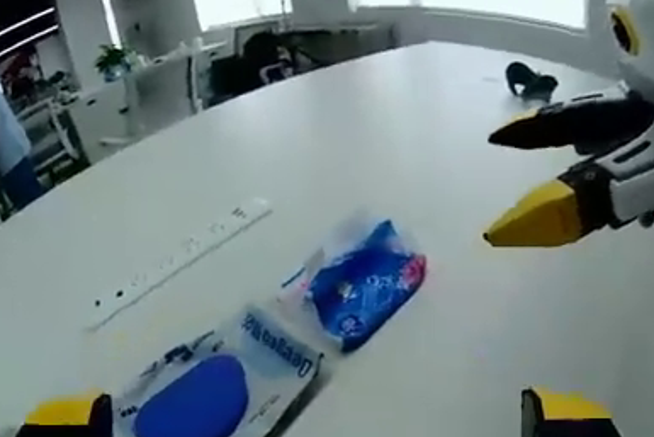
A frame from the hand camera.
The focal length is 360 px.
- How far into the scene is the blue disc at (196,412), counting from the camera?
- 25.9 cm.
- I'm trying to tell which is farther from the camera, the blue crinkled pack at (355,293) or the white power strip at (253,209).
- The white power strip.
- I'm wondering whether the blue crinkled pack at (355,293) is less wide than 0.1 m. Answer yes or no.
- Yes.
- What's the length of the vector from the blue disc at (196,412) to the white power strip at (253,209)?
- 30.5 cm.
